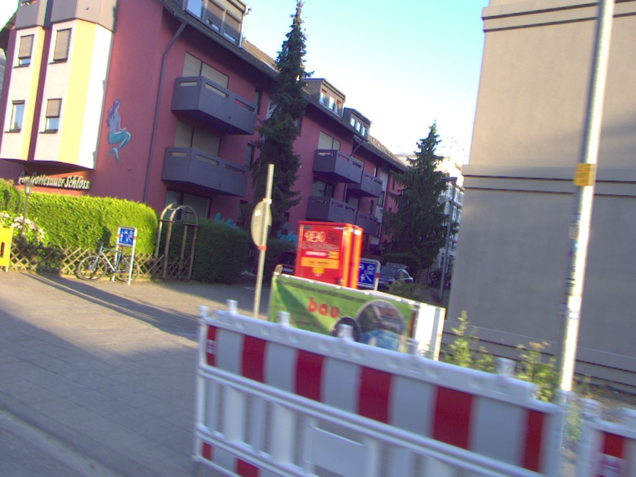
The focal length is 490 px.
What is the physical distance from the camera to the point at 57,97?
2013 centimetres

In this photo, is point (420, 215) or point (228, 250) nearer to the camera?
point (228, 250)

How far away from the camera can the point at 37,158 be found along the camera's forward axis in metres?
20.4

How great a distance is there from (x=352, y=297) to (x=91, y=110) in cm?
1851

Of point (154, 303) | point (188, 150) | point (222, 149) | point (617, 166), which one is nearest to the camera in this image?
point (617, 166)

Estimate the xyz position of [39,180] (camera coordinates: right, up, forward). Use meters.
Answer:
(-12.52, 2.48, 22.32)

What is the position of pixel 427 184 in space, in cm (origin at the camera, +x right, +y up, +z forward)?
(844, 400, 3746)

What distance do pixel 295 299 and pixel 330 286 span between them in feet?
1.61

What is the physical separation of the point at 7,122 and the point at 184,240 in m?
11.5

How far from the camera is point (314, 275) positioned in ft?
20.6

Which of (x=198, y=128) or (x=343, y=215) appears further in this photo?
(x=343, y=215)

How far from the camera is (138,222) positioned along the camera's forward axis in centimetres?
1502

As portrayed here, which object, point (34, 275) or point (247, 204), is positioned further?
point (247, 204)

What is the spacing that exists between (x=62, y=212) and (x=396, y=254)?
23.6 metres

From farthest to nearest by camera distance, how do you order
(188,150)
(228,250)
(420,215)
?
(420,215)
(188,150)
(228,250)

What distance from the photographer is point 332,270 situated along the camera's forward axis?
20.3 feet

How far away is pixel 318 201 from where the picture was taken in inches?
1152

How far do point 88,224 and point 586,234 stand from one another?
14027 millimetres

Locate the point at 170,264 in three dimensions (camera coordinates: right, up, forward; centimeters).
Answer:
(-469, -81, 1567)

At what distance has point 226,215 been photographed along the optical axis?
77.4 feet

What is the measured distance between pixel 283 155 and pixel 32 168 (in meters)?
11.7

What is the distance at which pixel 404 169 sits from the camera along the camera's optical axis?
44.0 m

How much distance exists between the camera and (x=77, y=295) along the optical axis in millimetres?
10684
